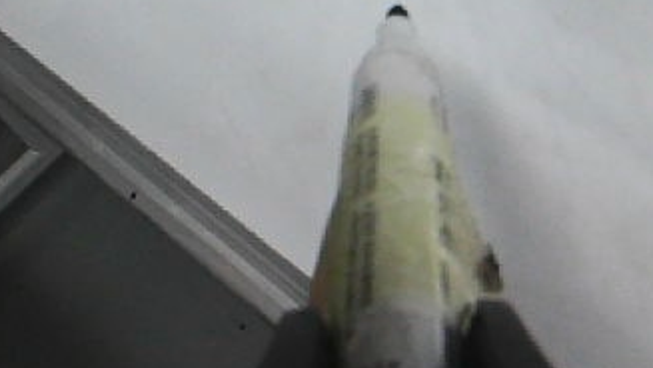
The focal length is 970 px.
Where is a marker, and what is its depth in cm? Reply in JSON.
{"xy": [406, 263], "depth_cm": 11.3}
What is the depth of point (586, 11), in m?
0.209
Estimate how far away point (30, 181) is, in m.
1.255
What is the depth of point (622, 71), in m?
0.207
